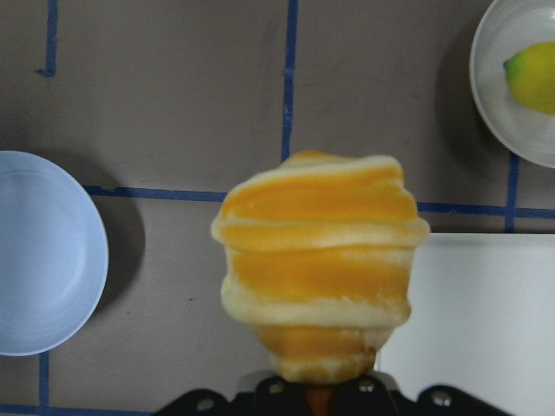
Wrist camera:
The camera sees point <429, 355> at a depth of 0.426 m.
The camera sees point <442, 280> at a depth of 0.423 m.
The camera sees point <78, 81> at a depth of 0.410 m.
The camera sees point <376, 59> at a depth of 0.412 m.
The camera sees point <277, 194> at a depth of 0.116 m.
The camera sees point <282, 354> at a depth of 0.111 m.
